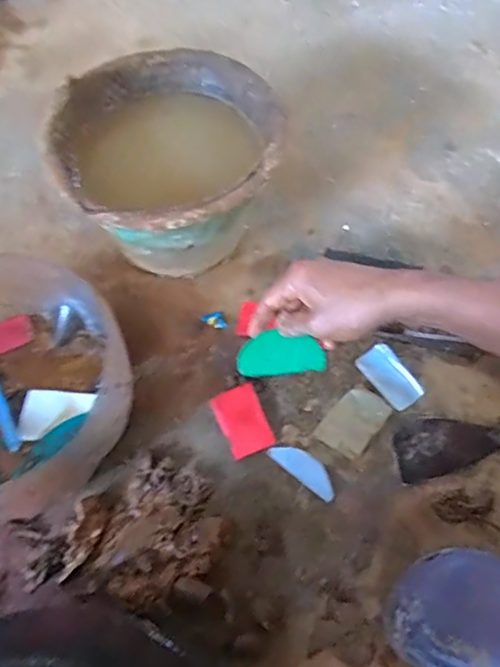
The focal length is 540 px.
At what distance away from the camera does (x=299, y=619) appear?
48.5cm

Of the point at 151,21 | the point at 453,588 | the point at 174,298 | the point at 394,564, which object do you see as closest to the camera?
the point at 453,588

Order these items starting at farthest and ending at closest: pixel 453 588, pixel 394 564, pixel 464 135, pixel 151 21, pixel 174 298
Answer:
pixel 151 21
pixel 464 135
pixel 174 298
pixel 394 564
pixel 453 588

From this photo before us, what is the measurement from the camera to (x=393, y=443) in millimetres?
570

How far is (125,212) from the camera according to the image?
506 mm

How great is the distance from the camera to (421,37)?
911 mm

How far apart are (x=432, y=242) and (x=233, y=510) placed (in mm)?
425

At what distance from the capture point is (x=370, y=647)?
479 millimetres

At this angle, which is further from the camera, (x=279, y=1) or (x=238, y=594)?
(x=279, y=1)

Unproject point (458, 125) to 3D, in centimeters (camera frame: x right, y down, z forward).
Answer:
(31.3, -31.3, 80.6)

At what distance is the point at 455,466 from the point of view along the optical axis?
0.553m

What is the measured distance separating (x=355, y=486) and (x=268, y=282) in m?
0.264

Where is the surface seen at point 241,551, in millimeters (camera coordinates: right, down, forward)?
(-8, 206, 508)

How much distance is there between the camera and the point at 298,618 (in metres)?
0.485

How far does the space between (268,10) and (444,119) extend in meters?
0.397

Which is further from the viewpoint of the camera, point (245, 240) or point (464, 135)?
point (464, 135)

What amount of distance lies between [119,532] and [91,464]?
89 mm

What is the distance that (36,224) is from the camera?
708 millimetres

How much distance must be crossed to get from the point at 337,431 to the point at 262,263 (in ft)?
0.768

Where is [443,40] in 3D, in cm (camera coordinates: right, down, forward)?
(32.8, -49.5, 90.6)

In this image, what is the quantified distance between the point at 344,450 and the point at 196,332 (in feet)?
0.701

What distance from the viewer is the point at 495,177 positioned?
0.759 meters

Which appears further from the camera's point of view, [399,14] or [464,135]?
[399,14]
